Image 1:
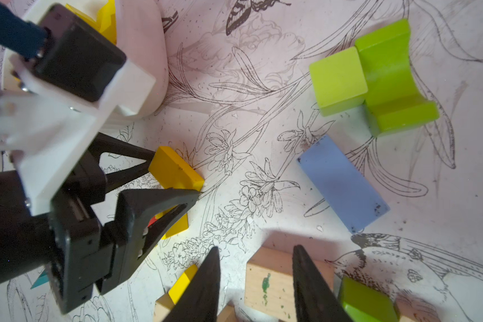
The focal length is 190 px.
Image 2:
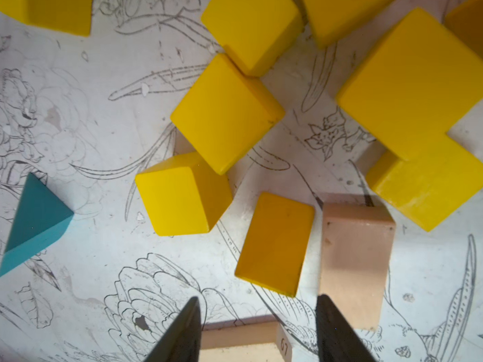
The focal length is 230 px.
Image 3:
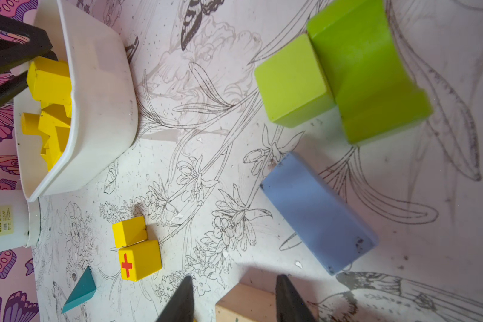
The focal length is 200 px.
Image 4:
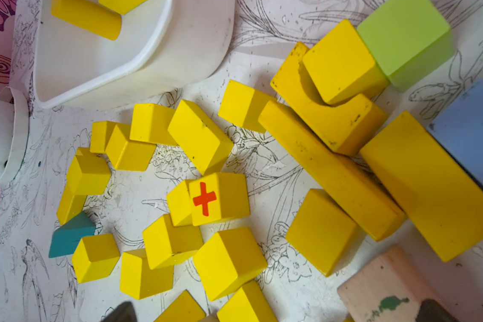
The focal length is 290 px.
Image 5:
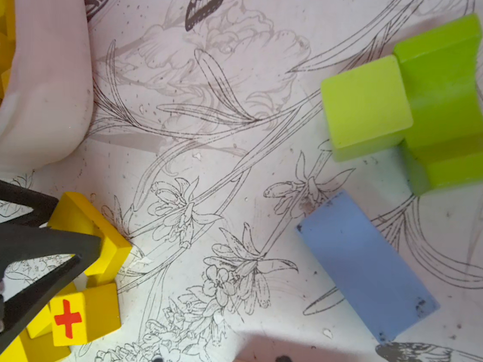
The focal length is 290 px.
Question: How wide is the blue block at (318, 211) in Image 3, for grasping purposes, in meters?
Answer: 0.030 m.

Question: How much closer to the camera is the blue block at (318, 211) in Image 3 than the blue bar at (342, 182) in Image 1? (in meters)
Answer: 0.023 m.

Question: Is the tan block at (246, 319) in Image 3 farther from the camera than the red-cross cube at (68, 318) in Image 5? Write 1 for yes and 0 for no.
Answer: 0

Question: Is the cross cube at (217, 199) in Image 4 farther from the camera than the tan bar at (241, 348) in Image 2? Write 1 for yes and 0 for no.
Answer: 1

